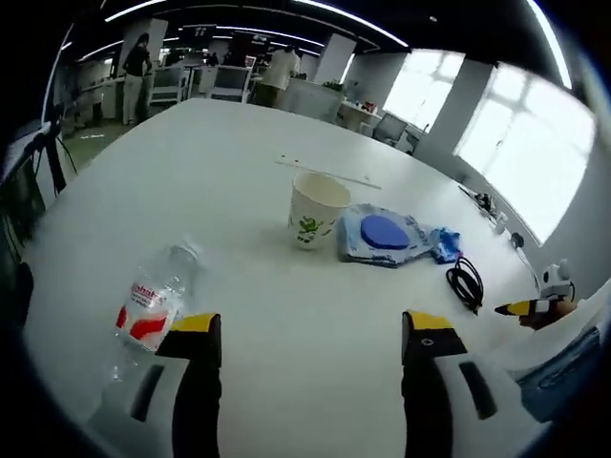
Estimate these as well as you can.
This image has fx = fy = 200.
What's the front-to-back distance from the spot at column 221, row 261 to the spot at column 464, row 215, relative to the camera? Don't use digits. Forty-seven centimetres.
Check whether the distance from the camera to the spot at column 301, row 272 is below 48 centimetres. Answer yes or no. Yes.
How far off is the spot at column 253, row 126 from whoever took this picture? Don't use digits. Fifty-six centimetres.
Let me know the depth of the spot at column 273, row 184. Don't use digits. Thirty-five centimetres.
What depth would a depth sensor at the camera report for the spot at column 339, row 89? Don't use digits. Two hundred ninety-seven centimetres.
